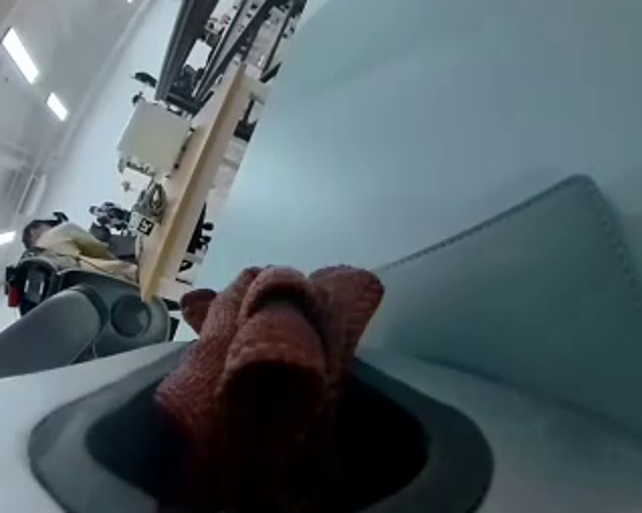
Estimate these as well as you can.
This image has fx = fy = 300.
**The point at (x=65, y=164) and the point at (x=457, y=138): which one is nearer to the camera?**
That would be the point at (x=457, y=138).

**I need the depth offset of the point at (x=483, y=83) relative to the point at (x=527, y=245), please.**
Estimated 39 millimetres.

**Where along the depth axis is the point at (x=55, y=196), counting from the camera?**
About 3977 millimetres from the camera.

**Estimate the camera's range to the point at (x=277, y=112).**
369 millimetres or so.

